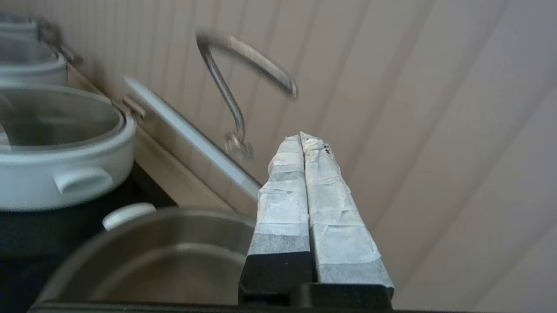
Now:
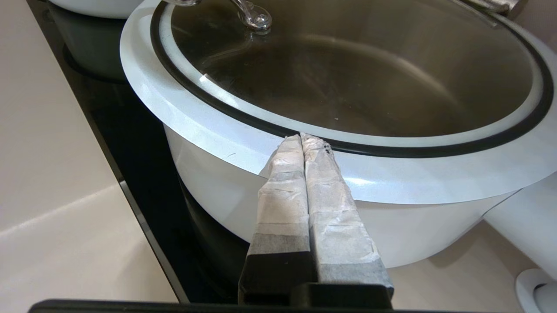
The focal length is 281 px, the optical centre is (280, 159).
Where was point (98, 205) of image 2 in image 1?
out of view
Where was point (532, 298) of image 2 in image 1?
out of view
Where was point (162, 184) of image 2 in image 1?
out of view
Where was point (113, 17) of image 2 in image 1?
[14, 210]
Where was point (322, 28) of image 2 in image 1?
[205, 250]
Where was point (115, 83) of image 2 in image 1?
out of view
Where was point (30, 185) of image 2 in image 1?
out of view
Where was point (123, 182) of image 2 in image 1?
out of view
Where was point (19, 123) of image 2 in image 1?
out of view
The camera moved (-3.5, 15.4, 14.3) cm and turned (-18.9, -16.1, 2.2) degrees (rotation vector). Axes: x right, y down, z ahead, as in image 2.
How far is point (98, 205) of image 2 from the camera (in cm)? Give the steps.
Same point in image 1: out of view, so can't triangulate
Estimated depth ≈ 22.8 cm
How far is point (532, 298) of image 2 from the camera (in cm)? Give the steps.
Same point in image 1: out of view, so can't triangulate
Estimated depth ≈ 20.5 cm
